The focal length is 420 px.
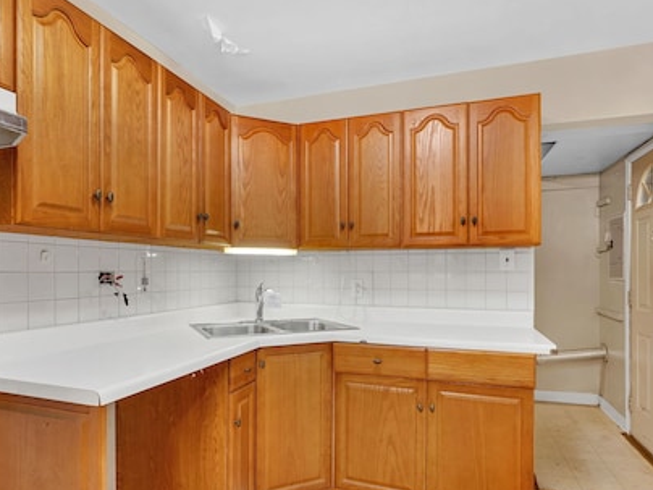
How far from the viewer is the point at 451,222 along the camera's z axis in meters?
2.23

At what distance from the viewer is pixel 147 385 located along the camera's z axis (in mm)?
1235

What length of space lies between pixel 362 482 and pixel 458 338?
0.87 m

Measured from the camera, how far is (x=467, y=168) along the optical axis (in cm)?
222

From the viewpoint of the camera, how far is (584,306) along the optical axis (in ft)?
13.0

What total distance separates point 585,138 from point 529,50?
96cm

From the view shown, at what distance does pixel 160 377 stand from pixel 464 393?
4.43 ft

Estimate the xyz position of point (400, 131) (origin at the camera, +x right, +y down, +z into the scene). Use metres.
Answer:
(0.39, -0.60, 2.34)

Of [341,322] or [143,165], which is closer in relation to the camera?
[143,165]

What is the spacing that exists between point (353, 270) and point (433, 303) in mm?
539

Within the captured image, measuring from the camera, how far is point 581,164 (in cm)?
368

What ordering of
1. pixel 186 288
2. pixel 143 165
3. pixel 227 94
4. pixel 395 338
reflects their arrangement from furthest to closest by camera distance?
pixel 227 94 → pixel 186 288 → pixel 395 338 → pixel 143 165

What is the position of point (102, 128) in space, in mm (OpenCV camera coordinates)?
(-808, -412, 1504)

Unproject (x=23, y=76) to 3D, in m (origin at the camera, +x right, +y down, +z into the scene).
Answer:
(-0.90, -0.49, 1.24)

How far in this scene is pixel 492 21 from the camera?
210 cm

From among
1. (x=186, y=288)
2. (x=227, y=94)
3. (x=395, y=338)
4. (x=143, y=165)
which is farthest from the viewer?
(x=227, y=94)

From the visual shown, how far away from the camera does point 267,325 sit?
2.51m

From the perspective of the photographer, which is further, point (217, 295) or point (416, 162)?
point (217, 295)

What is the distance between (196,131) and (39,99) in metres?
0.82

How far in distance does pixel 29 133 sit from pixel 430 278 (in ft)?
6.90

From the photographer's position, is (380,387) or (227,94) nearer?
(380,387)

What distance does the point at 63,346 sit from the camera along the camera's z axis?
163cm

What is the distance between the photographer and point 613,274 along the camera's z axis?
3593mm
